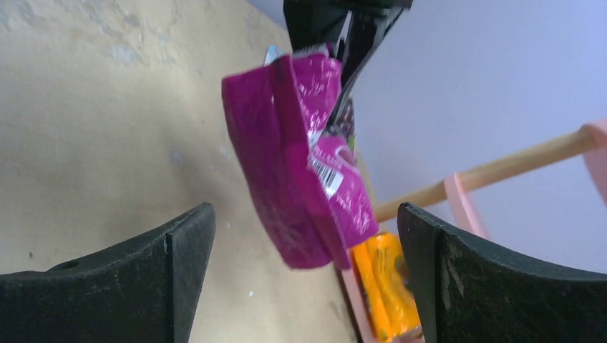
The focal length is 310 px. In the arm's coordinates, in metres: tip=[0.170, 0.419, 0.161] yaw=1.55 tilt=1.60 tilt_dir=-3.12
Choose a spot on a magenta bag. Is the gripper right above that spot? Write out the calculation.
Magenta bag: at (306, 186)
Where the gripper would land: (133, 286)
Gap right in the image ≈ 0.005 m
Gap up in the image ≈ 0.018 m
Image right, in the arm's axes = (cos(yaw), sin(yaw)) = (cos(1.55), sin(1.55)) = (0.021, 1.000)
Image up, in the arm's axes = (-sin(yaw), cos(yaw)) = (-1.000, 0.021)
Move = gap right * image right + gap up * image up = 0.005 * (0.021, 1.000) + 0.018 * (-1.000, 0.021) = (-0.018, 0.005) m
Goal = tip + move = (0.170, 0.419) + (-0.018, 0.005) = (0.152, 0.424) m
Length of the move = sqrt((-0.018)^2 + 0.005^2) = 0.019 m
Lined up (within 0.02 m)? 0.019 < 0.02, so yes
